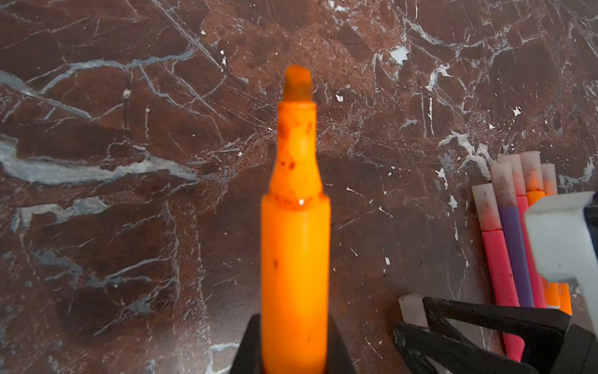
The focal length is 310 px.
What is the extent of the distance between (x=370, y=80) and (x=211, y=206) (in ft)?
0.494

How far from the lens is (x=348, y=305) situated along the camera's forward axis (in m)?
0.204

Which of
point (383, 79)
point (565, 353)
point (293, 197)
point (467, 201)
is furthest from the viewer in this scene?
point (467, 201)

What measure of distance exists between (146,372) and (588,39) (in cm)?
61.0

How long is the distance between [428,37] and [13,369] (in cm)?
34.0

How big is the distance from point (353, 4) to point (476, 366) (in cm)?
23.7

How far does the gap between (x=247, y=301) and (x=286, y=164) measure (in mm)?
135

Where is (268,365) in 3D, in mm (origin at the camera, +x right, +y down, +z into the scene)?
(-7, 35, 69)

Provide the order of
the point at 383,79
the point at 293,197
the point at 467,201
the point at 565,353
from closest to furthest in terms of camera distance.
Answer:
the point at 293,197 < the point at 565,353 < the point at 383,79 < the point at 467,201

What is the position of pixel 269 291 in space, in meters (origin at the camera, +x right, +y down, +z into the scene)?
(-0.006, 0.020, 0.065)

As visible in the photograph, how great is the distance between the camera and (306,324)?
0.216 feet

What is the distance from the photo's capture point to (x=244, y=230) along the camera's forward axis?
18.1 centimetres

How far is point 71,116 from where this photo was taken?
5.89 inches

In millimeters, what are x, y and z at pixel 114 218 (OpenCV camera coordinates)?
(-92, 14, 154)

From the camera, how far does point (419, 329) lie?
7.56 inches

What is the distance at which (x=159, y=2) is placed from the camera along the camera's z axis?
17.3cm

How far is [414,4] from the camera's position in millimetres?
269

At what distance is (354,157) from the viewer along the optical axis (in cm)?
22.1

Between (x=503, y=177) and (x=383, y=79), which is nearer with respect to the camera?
(x=383, y=79)

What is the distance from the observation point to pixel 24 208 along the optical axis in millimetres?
139

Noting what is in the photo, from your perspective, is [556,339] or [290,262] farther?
[556,339]

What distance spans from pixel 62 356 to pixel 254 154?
0.127 meters
